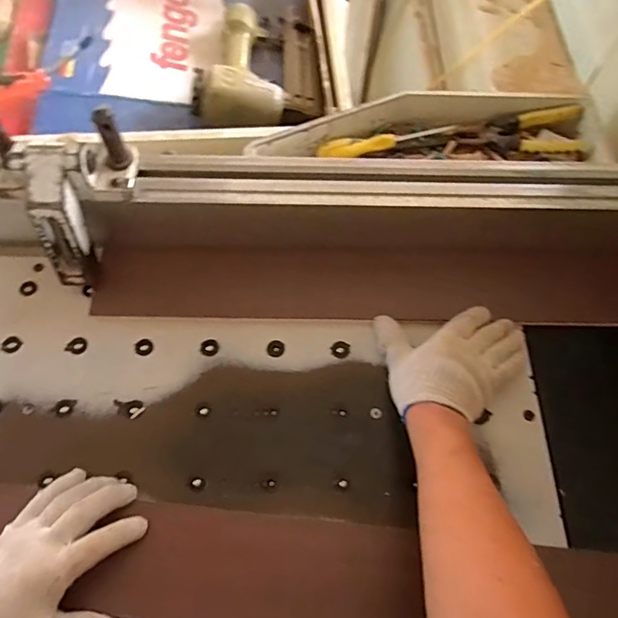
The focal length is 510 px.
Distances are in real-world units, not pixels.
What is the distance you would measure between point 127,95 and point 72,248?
0.39 m

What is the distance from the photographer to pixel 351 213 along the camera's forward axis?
680 millimetres

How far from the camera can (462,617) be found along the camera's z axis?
0.36 meters

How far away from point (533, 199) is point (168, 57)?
0.66 m

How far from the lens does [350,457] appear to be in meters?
0.56

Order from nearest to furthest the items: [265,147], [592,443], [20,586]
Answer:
[20,586] < [265,147] < [592,443]

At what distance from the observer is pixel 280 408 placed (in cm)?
57.5

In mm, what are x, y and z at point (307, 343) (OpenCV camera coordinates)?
(-2, 41, 609)

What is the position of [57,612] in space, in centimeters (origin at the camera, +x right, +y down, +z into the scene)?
(-21.8, 26.3, 43.9)

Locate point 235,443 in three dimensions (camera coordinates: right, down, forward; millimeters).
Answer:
(-81, 148, 557)

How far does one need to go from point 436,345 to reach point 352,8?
155.8 centimetres

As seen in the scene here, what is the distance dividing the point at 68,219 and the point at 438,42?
2.887 ft

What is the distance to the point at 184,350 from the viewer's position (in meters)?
0.60

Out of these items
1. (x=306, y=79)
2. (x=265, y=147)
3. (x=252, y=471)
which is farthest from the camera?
(x=306, y=79)

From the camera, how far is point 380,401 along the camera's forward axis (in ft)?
1.90

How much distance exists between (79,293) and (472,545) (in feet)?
1.69

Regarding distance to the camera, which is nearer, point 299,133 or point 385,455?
point 385,455

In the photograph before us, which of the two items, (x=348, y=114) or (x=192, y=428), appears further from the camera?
(x=348, y=114)

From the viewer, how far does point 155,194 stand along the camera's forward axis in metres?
0.59

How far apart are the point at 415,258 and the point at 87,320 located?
0.42 metres

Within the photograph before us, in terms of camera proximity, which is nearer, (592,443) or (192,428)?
(192,428)

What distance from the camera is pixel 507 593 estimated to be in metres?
0.35

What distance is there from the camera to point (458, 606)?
0.37m
